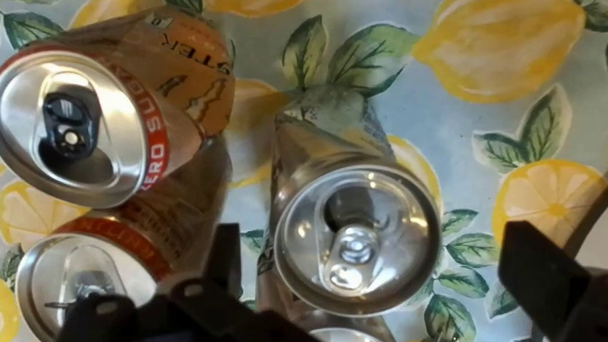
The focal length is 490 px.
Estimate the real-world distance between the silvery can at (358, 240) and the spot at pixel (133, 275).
Approximately 2.9 inches.

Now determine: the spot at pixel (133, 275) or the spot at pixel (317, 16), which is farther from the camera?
The spot at pixel (317, 16).

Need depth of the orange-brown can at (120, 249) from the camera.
Approximately 6.0 inches.

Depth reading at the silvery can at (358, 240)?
Approximately 6.0 inches.

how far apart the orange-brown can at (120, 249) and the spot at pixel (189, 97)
Approximately 2.5 inches.

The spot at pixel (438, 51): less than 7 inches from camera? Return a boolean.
False

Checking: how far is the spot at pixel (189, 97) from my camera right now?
Approximately 7.3 inches.

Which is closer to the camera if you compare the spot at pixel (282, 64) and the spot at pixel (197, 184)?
The spot at pixel (197, 184).

